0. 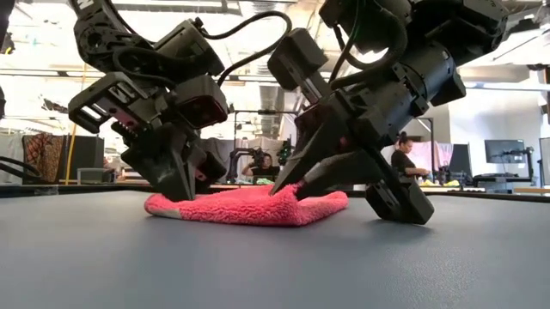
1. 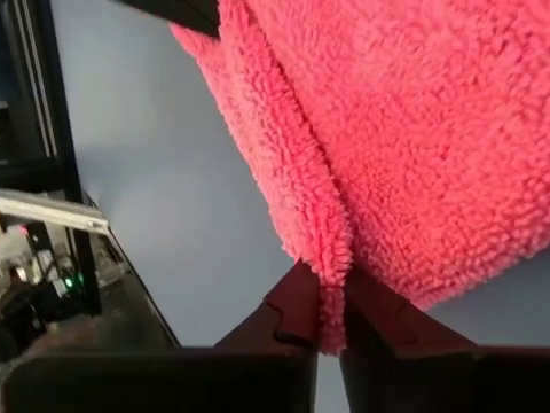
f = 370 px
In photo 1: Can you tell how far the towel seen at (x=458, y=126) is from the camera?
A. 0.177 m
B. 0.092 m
B. 0.092 m

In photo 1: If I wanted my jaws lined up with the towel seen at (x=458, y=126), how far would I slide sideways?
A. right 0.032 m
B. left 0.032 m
A. right 0.032 m

